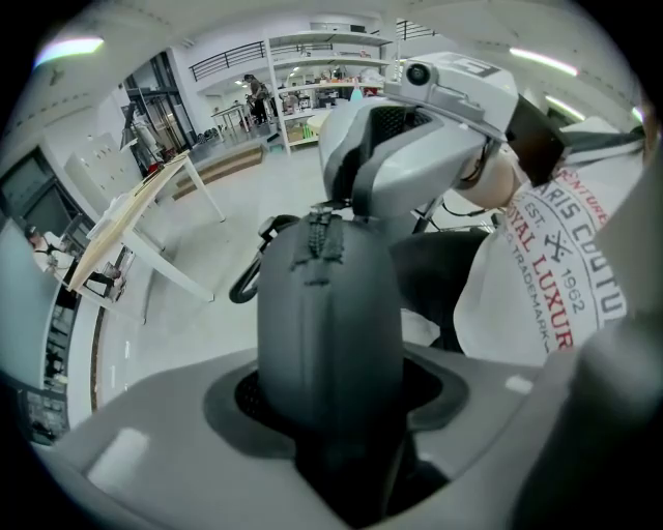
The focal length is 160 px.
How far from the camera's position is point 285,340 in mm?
60

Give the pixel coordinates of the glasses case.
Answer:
(328,311)

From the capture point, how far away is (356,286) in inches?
2.58

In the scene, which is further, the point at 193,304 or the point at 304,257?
the point at 193,304

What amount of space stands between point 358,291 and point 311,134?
9.067 feet

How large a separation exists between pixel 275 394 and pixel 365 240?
0.280 feet

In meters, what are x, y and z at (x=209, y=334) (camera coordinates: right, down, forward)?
(-0.815, 0.456, 0.798)

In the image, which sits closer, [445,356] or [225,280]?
[445,356]

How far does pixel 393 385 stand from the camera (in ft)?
0.199

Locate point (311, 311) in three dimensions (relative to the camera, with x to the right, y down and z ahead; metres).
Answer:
(-0.010, 0.019, 0.060)

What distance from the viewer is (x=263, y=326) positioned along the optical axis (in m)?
0.068

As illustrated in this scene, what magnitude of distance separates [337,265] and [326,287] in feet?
0.034

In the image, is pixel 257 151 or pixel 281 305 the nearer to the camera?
pixel 281 305

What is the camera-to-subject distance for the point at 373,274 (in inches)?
2.75

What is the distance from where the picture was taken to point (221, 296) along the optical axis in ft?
3.057

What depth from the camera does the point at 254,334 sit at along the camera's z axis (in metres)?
0.809

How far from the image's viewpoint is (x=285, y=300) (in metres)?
0.065
